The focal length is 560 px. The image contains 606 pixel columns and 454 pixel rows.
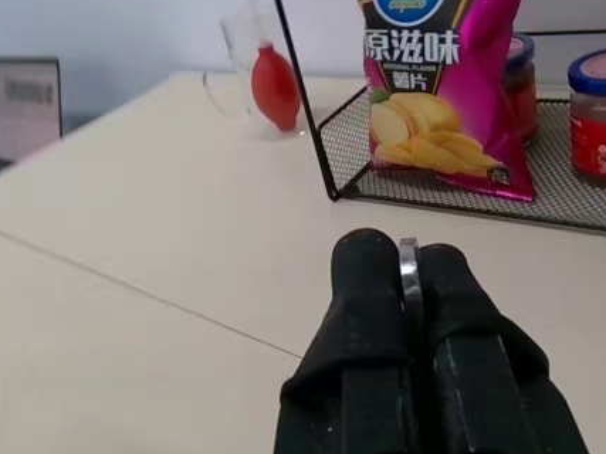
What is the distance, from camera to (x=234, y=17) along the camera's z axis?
551 mm

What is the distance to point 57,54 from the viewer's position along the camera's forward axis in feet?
3.47

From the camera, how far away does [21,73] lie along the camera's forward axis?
1007 millimetres

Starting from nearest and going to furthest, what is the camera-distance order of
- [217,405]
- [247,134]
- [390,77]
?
[217,405]
[390,77]
[247,134]

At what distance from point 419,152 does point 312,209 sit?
0.10 meters

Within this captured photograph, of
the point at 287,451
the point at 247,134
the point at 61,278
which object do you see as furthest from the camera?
the point at 247,134

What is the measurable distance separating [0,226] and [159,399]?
0.37 m

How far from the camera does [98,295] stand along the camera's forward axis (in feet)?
1.45

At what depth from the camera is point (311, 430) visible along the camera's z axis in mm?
62

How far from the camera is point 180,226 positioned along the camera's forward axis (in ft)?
1.62

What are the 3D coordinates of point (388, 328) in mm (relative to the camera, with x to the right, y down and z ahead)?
(11, 13, 69)

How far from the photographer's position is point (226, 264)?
0.43 metres

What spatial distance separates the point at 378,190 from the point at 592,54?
0.18m

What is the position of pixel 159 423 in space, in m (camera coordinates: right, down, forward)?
(-0.079, 0.110, 0.317)

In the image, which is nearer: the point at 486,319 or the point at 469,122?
the point at 486,319

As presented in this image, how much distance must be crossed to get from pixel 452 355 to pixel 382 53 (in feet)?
1.08

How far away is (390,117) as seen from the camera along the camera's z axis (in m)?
0.39

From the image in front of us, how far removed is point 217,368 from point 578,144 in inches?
11.04

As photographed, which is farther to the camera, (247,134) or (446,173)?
(247,134)

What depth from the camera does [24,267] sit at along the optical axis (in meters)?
0.51

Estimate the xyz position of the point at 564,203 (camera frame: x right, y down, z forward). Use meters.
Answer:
(0.179, -0.016, 0.371)

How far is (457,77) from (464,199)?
9.8cm
